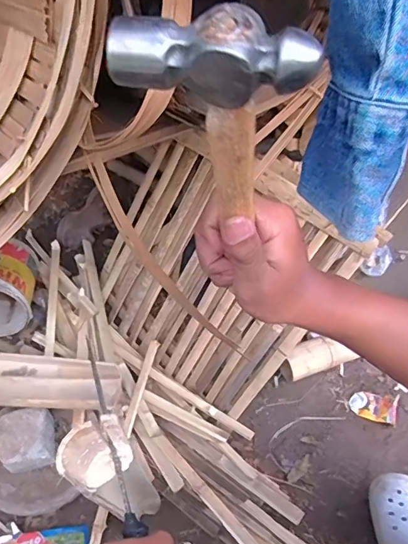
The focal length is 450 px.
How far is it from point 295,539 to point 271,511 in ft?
0.205

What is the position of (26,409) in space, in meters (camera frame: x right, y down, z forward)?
(-0.349, 0.270, 0.849)

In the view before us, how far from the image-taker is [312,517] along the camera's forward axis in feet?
2.758

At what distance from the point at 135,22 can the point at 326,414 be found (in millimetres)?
970

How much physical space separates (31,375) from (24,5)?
752 millimetres

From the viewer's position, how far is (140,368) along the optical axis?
999 millimetres

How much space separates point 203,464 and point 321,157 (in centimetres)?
71.7

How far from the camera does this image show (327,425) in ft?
3.205

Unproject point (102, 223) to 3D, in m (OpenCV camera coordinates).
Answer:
(-0.289, -0.135, 1.294)

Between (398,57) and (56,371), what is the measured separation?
0.874 m

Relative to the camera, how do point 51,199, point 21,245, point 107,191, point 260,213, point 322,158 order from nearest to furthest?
point 260,213 < point 322,158 < point 107,191 < point 21,245 < point 51,199

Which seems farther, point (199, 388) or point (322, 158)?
point (199, 388)

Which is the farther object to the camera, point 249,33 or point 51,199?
point 51,199

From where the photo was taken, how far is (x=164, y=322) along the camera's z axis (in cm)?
106.3

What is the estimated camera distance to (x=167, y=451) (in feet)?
2.924

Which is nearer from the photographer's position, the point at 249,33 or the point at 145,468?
the point at 249,33

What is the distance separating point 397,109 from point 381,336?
0.528ft

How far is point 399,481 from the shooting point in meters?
0.795

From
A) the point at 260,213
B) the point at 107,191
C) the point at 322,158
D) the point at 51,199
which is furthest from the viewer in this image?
the point at 51,199

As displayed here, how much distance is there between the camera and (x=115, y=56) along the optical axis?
18.1 cm

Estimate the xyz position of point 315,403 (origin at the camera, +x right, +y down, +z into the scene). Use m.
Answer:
(0.248, 0.296, 1.010)

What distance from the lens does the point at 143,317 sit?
1.068m

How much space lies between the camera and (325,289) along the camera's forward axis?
349mm
